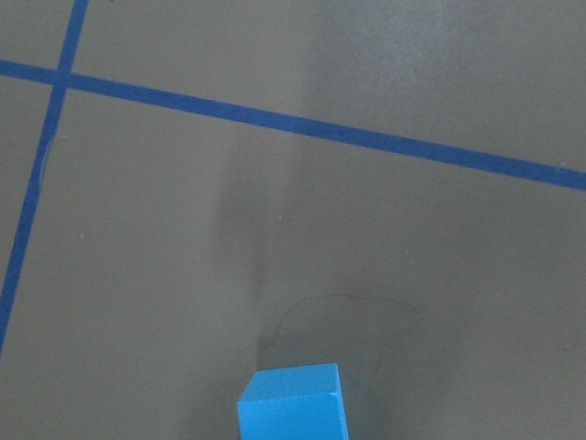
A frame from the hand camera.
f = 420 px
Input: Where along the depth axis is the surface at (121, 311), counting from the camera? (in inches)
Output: 10.3 in
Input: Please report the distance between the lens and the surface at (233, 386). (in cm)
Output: 25.2 cm
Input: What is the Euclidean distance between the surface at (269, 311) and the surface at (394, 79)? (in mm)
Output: 155 mm
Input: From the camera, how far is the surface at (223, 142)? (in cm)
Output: 25.8 cm
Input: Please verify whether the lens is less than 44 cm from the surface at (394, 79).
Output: yes
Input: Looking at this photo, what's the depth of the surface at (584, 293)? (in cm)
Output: 23.1 cm
